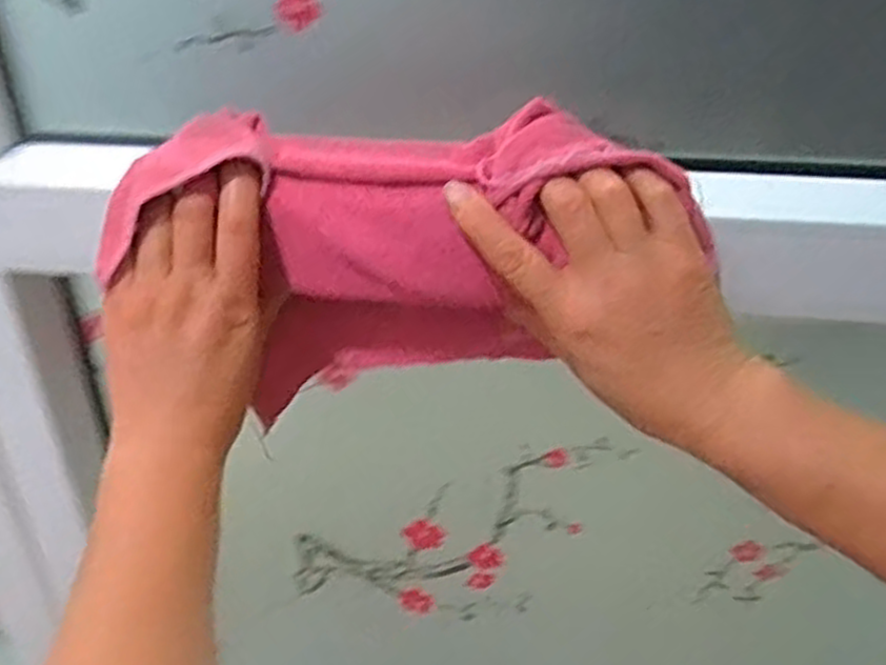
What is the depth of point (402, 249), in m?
0.398
